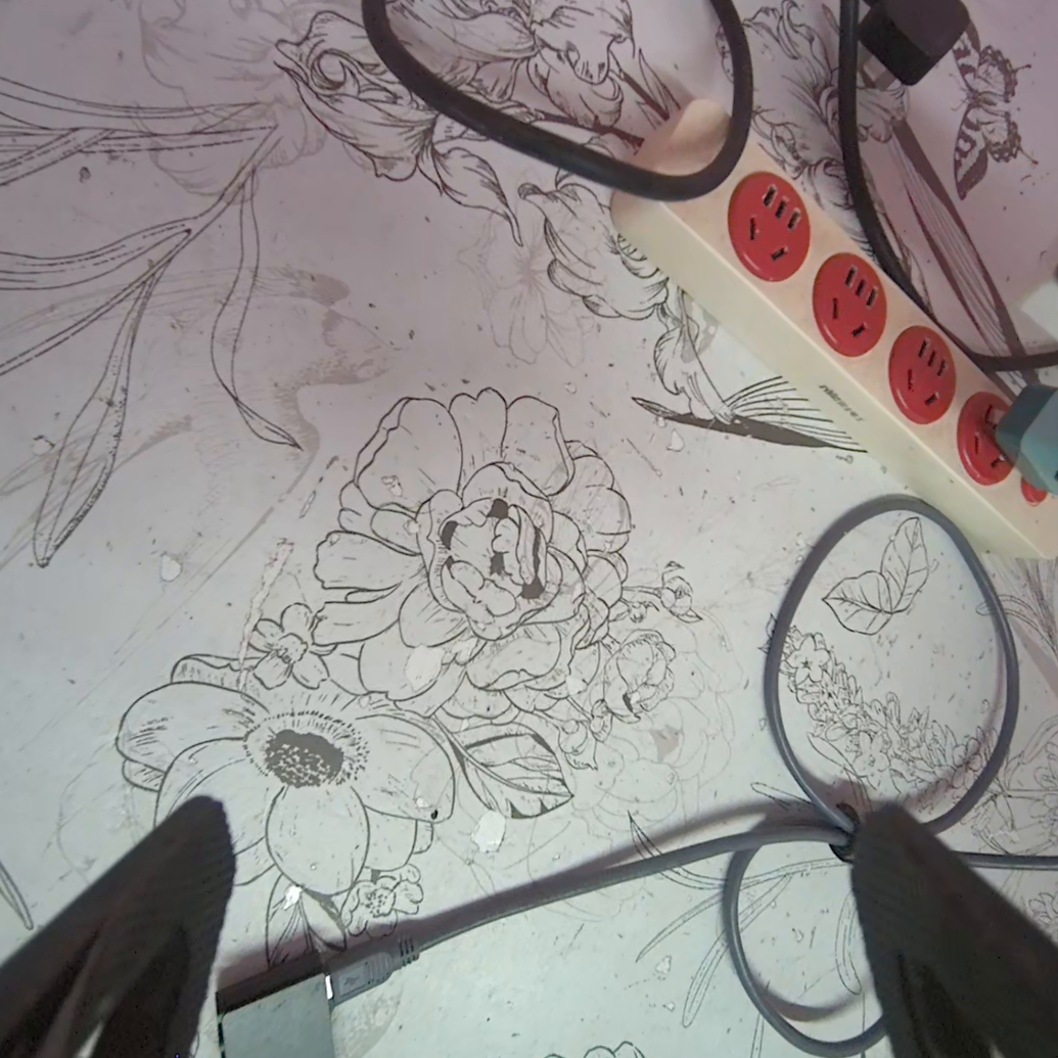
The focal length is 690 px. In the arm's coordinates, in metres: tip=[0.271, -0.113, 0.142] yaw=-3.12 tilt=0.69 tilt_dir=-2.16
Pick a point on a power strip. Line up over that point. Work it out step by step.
Power strip: pixel (748, 244)
Going straight down, the gripper lands at: (371, 657)
Gap right in the image ≈ 0.123 m
Gap up in the image ≈ 0.130 m
Image right, in the arm's axes = (cos(yaw), sin(yaw)) = (cos(-3.12), sin(-3.12)) = (-1.000, -0.022)
Image up, in the arm's axes = (-sin(yaw), cos(yaw)) = (0.022, -1.000)
Move = gap right × image right + gap up × image up = 0.123 × (-1.000, -0.022) + 0.130 × (0.022, -1.000) = (-0.120, -0.133) m
Target = tip + move = (0.271, -0.113) + (-0.120, -0.133) = (0.151, -0.246) m
Distance to move = √((-0.120)² + (-0.133)²) = 0.179 m
Already lined up (within 0.02 m)? 0.179 ≥ 0.02, so no
